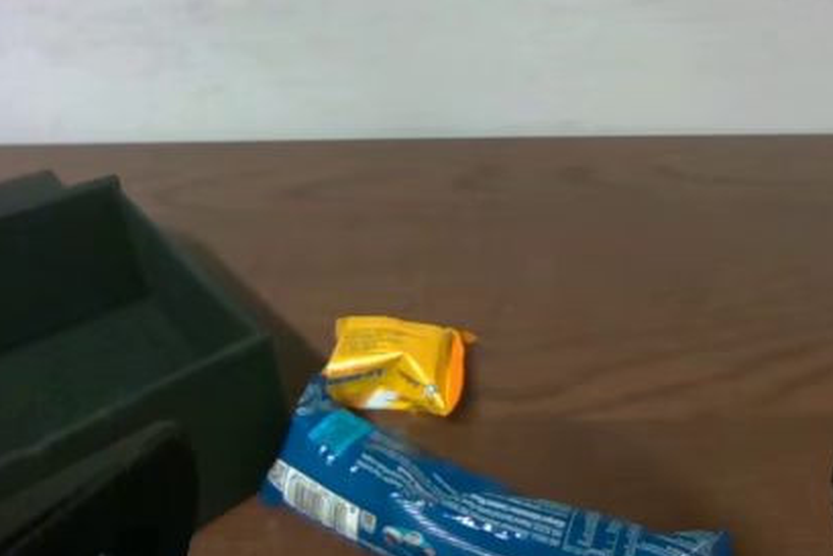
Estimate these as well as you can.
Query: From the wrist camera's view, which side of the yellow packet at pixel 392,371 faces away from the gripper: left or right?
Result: Left
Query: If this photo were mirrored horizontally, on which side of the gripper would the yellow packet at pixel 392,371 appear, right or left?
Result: Right
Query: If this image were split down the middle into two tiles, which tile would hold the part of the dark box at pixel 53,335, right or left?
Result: Left
